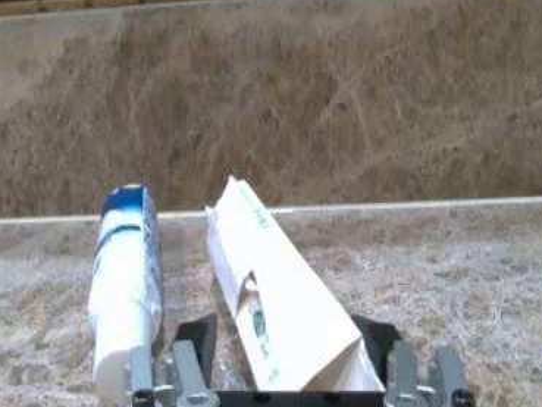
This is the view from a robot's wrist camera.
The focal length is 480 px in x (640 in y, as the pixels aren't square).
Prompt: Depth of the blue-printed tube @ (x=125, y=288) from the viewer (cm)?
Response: Its depth is about 24.4 centimetres.

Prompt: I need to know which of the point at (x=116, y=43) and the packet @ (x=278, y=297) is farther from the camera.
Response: My answer is the point at (x=116, y=43).

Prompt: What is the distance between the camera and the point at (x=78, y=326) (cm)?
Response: The point at (x=78, y=326) sits about 28.1 centimetres away.

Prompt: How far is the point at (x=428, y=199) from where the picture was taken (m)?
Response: I'd estimate 0.370 metres.

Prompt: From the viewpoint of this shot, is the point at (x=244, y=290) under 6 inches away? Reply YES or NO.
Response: NO

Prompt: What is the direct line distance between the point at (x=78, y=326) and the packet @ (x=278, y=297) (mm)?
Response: 136 millimetres

